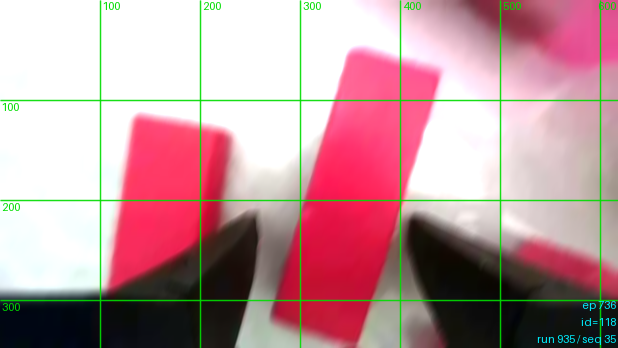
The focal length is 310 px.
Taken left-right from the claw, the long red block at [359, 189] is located 0.5 centimetres to the right.
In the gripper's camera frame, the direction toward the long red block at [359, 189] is up.
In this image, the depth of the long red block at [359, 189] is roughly 9.5 centimetres.
